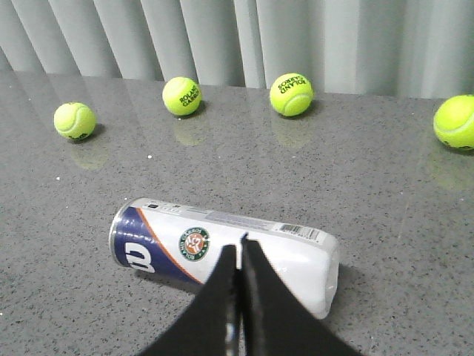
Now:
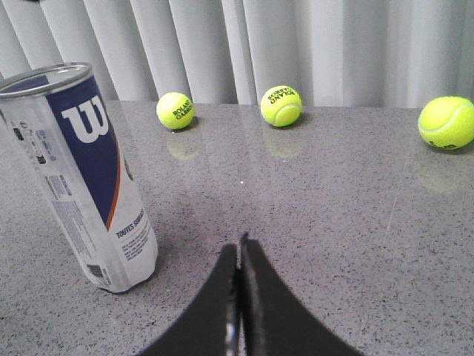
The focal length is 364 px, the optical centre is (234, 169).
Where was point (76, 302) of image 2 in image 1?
[91, 306]
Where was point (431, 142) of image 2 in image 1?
[445, 142]
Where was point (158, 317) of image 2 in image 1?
hidden
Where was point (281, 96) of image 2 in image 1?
[291, 85]
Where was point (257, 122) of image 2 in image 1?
[265, 109]
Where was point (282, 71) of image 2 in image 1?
[292, 55]
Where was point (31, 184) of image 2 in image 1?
[39, 173]
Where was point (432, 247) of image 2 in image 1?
[443, 260]
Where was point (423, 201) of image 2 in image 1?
[435, 208]
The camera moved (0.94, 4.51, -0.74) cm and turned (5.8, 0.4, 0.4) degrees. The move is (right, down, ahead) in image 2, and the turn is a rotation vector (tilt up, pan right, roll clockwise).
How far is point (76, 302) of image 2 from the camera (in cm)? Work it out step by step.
Match in image 1: (91, 306)
Lens distortion: small
Without the rotation = (91, 306) rotated by (-5.8, -0.4, -0.4) degrees = (83, 351)
Disparity in y = 351 - 302 = 49 px
Pixels from centre = 351 - 169 = 182 px
Depth = (focal length × move down - pixels from centre × move ahead) / disparity = (364 × 4.51 - 182 × (-0.74)) / 49 = (1641.64 - (-134.68)) / 49 = 1776.32 / 49 = 36.3 cm
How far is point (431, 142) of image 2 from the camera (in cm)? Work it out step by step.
Match in image 1: (445, 142)
Lens distortion: small
Without the rotation = (445, 142) rotated by (-5.8, -0.4, -0.4) degrees = (441, 177)
Disparity in y = 177 - 142 = 35 px
Pixels from centre = 177 - 169 = 8 px
Depth = (focal length × move down - pixels from centre × move ahead) / disparity = (364 × 4.51 - 8 × (-0.74)) / 35 = (1641.64 - (-5.92)) / 35 = 1647.56 / 35 = 47.1 cm
